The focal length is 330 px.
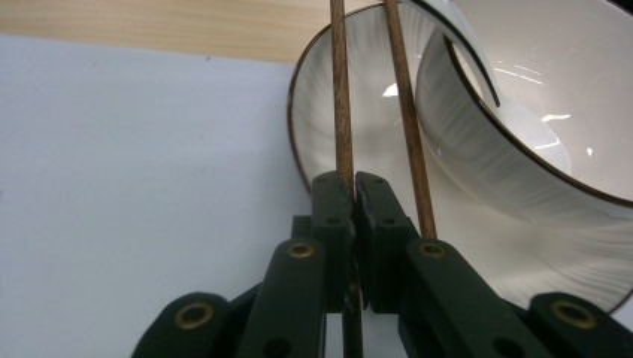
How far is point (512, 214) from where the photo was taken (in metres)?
0.122

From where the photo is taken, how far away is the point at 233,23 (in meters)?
0.231

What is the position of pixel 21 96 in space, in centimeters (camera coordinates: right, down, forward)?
(-14.1, -4.0, 15.4)

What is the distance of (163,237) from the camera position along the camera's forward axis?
13.8 cm

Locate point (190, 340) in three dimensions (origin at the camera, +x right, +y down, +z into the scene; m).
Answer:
(-0.020, 0.025, 0.050)

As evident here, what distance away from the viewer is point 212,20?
0.229m

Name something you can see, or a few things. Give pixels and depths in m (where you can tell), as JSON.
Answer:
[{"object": "bowl", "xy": [524, 112], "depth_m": 0.160}, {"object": "plate", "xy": [356, 90]}]

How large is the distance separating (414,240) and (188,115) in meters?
0.135

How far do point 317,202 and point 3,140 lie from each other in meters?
0.153

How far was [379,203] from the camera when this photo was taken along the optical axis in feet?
0.283

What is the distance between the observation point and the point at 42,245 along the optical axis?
0.422ft

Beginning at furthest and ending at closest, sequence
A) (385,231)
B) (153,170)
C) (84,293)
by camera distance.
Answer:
(153,170) > (84,293) > (385,231)

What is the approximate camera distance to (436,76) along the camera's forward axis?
0.119m

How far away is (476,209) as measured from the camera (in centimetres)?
16.1

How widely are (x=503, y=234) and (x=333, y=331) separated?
9.6 cm

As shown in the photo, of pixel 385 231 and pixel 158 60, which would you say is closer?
pixel 385 231

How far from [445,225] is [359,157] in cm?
5.3

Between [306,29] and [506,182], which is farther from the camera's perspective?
[306,29]
